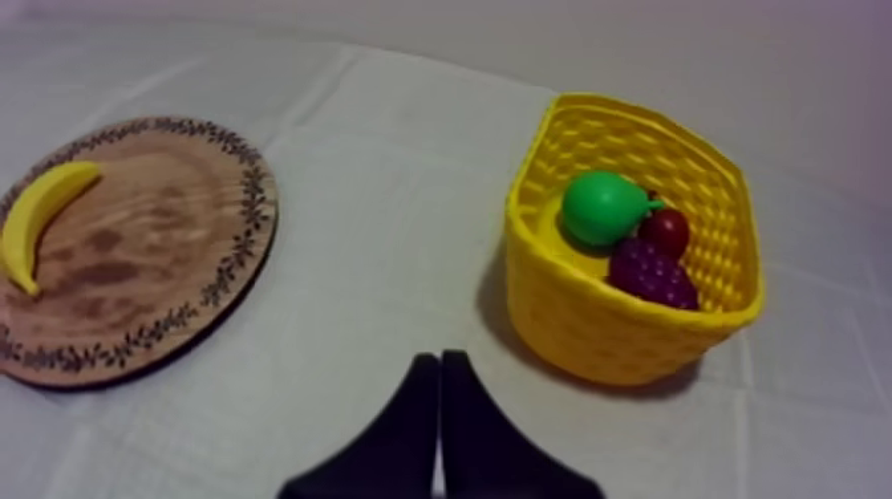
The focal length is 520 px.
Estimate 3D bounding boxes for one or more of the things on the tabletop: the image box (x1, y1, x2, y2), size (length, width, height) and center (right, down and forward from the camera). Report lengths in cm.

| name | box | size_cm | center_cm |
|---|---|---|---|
| yellow basket | [506, 94, 765, 385] | [22.4, 17.9, 10.7] | [13.5, -0.8, 36.8] |

